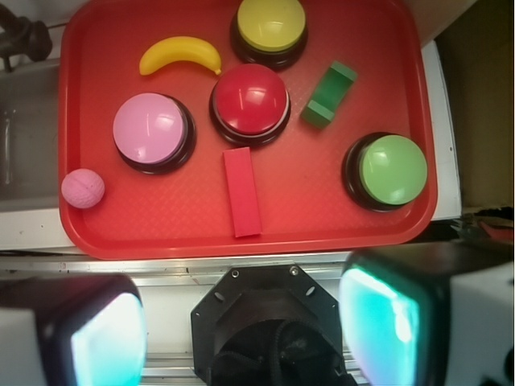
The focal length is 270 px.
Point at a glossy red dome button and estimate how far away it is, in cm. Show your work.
Pixel: (251, 100)
Opposite edges: (215, 114), (285, 86)
Size in pixels = sqrt((285 - 215)**2 + (114 - 86)**2) = 75 px
True size ~ 7.4 cm
Depth = focal length * true size / size in pixels = 270 * 7.4 / 75 = 26.6 cm
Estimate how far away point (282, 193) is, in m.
0.286
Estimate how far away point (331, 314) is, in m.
0.259
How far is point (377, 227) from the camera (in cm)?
28.6
